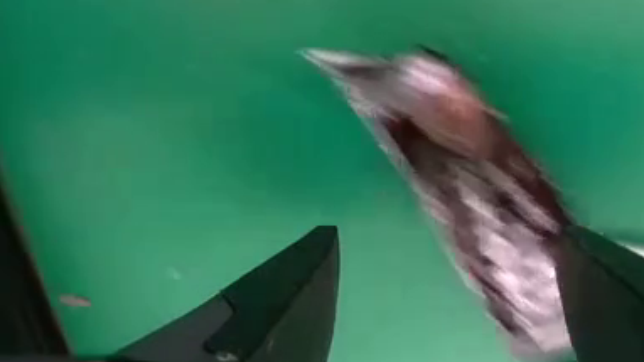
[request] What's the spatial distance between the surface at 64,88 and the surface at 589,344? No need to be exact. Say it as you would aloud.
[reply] Eleven centimetres
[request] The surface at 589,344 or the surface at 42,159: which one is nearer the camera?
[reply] The surface at 589,344
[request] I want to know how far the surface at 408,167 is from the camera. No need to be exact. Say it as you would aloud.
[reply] Twelve centimetres
